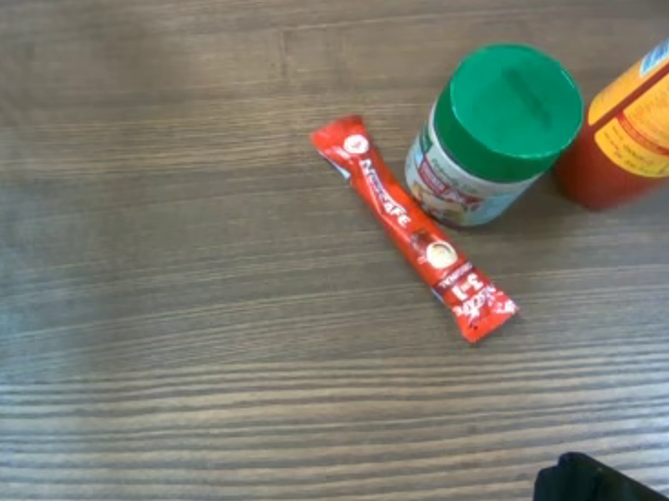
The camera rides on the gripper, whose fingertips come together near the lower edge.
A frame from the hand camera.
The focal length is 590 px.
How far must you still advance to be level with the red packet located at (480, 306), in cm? 21.3
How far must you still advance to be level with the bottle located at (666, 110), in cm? 21.4
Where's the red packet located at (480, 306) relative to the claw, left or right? right
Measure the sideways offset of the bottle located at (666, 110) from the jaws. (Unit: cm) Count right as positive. +18.8
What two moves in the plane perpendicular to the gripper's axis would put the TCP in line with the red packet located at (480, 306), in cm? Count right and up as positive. (+11.6, -8.6)
